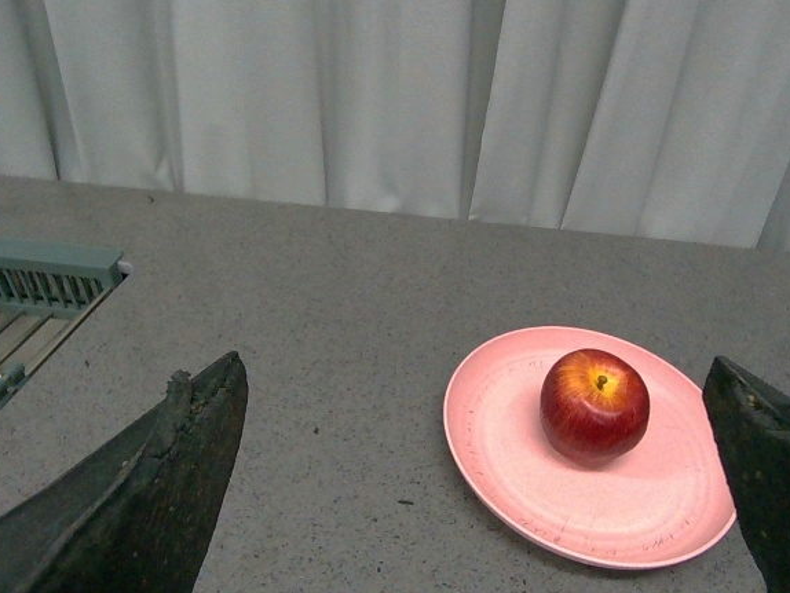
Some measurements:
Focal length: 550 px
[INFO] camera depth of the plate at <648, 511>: 39 cm.
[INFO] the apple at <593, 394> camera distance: 39 cm.
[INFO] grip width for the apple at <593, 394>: 8 cm.
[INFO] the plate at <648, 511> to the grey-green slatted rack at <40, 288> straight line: 69 cm.
